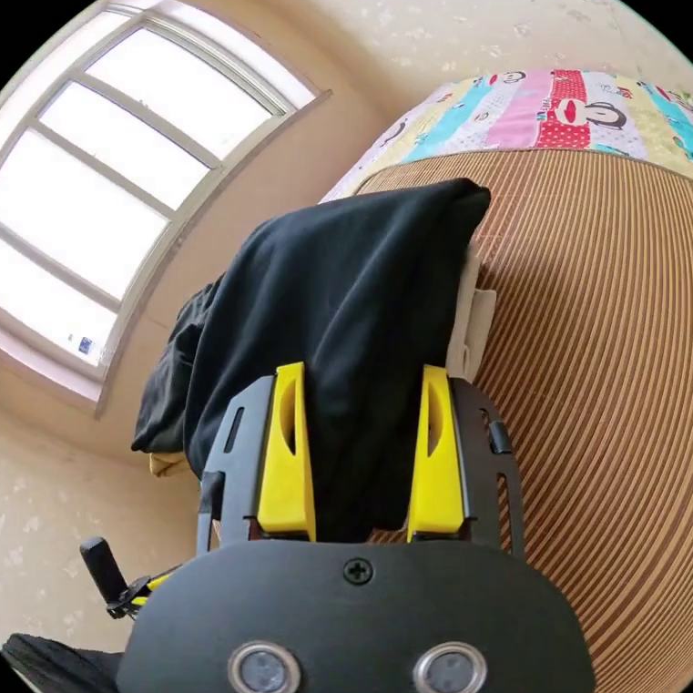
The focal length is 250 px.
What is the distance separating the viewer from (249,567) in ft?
0.128

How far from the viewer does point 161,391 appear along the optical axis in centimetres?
26.9

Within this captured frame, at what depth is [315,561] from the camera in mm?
41

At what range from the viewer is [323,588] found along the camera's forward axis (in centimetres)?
3.6

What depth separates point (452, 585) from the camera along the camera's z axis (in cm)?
3.4

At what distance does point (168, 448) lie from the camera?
24.0 centimetres

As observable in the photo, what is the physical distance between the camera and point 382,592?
3.5 centimetres

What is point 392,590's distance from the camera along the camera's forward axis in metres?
0.035

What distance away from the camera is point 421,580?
3.6 cm
